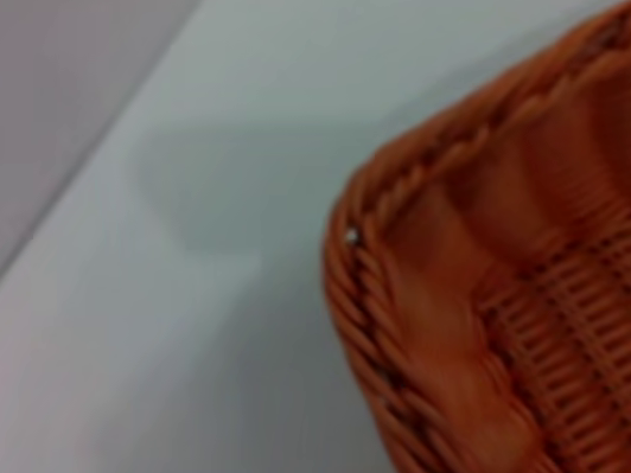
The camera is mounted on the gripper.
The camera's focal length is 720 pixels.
Query: Depth reading at point (187, 17)? I need it in inches.
Result: 11.0 inches
Query: How far into the scene is point (96, 243), counting from the camera? I need it in inches.
Result: 11.0 inches
Query: Where along the depth axis is point (10, 223), counting from the camera? I need it in inches.
Result: 10.4 inches
Query: What's the range from the camera to point (174, 281)? I need it in inches.
Result: 10.7 inches
Query: What's the 3D distance point (276, 20) to point (220, 330)? I need it in inches.
Result: 4.8 inches
Query: Can you tell if point (220, 330) is more than 20 inches away from the camera? Reply YES or NO.
Result: NO
Query: How far into the scene is point (65, 219), counting from the camera? I need it in inches.
Result: 11.2 inches
